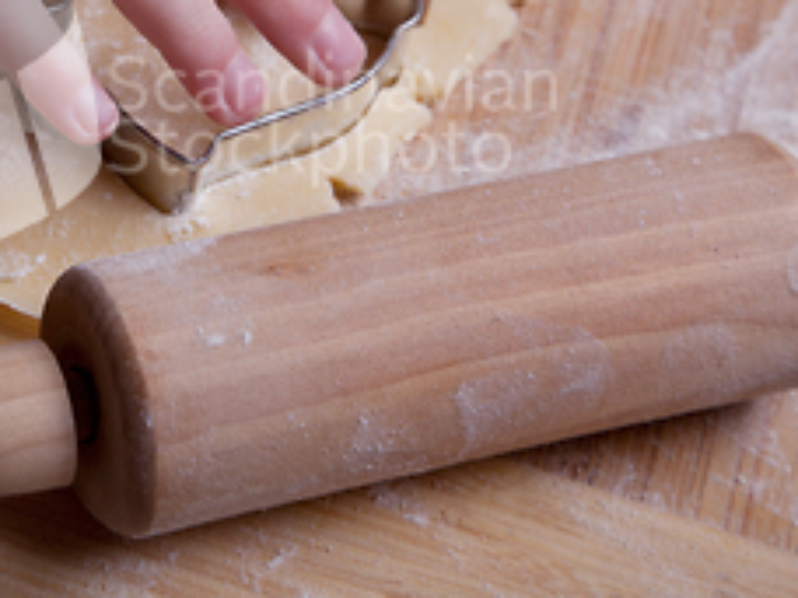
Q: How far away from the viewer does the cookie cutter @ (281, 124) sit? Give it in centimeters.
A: 42.2 cm
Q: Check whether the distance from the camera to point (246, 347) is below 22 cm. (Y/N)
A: N
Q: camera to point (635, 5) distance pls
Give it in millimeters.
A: 471 mm
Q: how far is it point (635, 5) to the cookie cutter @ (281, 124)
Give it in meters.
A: 0.100 m
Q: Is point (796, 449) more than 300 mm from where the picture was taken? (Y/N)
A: Y
